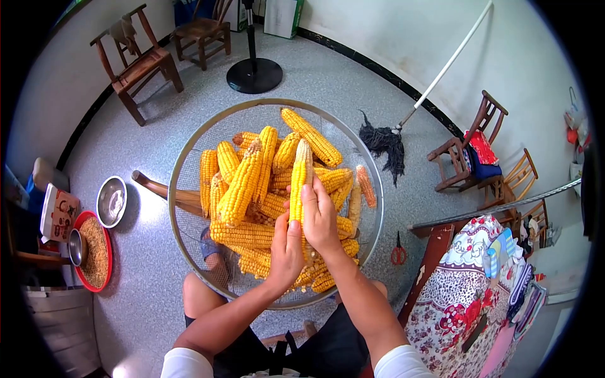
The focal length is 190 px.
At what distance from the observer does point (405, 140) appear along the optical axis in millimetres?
1133

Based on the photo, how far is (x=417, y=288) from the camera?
65.7cm

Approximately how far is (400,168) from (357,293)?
939mm

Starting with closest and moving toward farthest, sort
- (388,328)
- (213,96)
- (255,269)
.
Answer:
1. (388,328)
2. (255,269)
3. (213,96)

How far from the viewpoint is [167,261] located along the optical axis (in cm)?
69.9

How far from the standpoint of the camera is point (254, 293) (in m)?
0.287

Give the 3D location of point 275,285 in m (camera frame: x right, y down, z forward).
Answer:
(-0.042, 0.156, 0.290)

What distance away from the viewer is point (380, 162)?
1.039m

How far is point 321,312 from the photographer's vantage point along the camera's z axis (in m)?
0.762

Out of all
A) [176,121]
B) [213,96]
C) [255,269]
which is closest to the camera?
[255,269]

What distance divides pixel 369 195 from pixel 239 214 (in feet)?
1.064

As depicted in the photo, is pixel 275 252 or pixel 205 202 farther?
pixel 205 202

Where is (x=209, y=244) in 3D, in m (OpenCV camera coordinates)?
(-0.377, 0.223, 0.719)

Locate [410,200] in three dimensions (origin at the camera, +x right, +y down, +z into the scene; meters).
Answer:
(0.650, 0.060, 1.018)

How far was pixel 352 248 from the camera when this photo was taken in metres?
0.446

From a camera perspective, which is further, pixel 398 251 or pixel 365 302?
pixel 398 251

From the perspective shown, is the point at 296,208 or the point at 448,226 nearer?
the point at 296,208

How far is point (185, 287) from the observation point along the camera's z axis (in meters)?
0.307

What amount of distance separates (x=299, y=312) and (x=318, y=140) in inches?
28.58

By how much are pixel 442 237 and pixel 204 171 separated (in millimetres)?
948

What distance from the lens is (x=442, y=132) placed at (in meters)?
1.265

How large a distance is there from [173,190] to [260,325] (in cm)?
69.3

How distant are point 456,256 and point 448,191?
759mm
